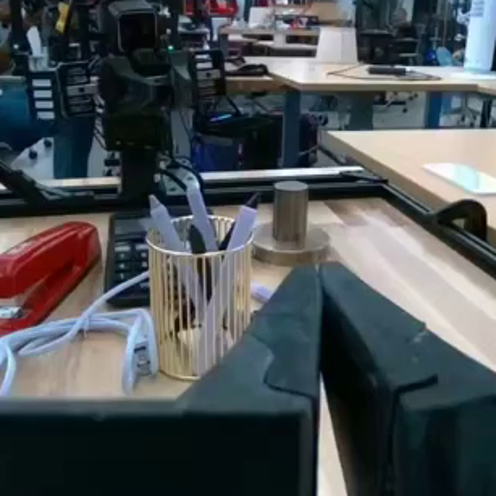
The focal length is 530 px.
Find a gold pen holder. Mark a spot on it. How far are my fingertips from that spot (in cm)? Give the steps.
Where the fingertips would meet: at (319, 299), depth ~ 10.9 cm
Gold pen holder: at (199, 281), depth ~ 37.3 cm
Forward = object depth - fingertip depth = 37.3 - 10.9 = 26.4 cm
Right of the fingertips ~ -5.9 cm
Down from the fingertips ~ 3.3 cm
Distance = sqrt(forward**2 + right**2 + down**2) = sqrt(26.4**2 + (-5.9)**2 + 3.3**2) = 27.3 cm
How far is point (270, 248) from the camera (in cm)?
57.2
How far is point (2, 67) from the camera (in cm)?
249.5
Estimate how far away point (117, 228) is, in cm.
58.4
